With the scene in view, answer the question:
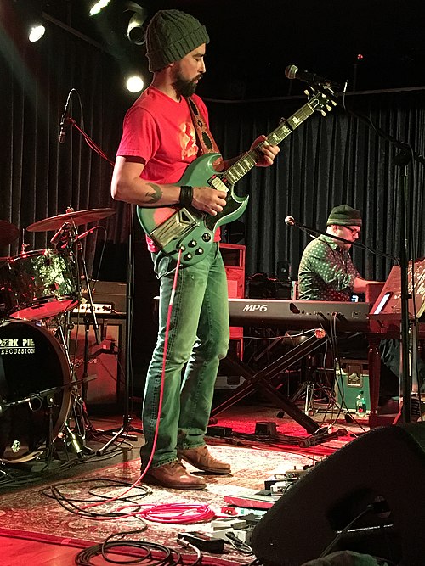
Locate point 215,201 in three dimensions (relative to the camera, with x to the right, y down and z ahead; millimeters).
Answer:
(12, -317, 2832)

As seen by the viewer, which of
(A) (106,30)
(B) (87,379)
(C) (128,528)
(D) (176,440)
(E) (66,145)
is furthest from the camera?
(E) (66,145)

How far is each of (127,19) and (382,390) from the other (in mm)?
3527

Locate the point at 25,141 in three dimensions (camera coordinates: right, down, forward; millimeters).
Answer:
(-1560, -1187, 6102)

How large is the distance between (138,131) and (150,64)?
38cm

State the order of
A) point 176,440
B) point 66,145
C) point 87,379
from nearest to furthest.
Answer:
point 176,440, point 87,379, point 66,145

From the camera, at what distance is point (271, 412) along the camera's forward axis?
5.93 metres

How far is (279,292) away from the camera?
7.23 metres

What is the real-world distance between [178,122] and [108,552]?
1.69 m

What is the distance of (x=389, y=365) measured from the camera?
591 cm

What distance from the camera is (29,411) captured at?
11.5 ft

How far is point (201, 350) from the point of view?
10.1 ft

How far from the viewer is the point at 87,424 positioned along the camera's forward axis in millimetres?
4352

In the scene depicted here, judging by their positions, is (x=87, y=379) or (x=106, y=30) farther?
(x=106, y=30)

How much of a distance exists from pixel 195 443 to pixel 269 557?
1595 mm

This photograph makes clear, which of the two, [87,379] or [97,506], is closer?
[97,506]

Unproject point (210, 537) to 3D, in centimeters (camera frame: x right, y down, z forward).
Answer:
(-1, 73, 210)

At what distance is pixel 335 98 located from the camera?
3.15 meters

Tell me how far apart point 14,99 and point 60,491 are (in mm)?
4054

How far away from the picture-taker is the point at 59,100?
6.36 metres

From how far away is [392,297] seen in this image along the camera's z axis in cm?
413

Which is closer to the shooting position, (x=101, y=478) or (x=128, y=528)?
(x=128, y=528)

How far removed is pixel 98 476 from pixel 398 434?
2.04m
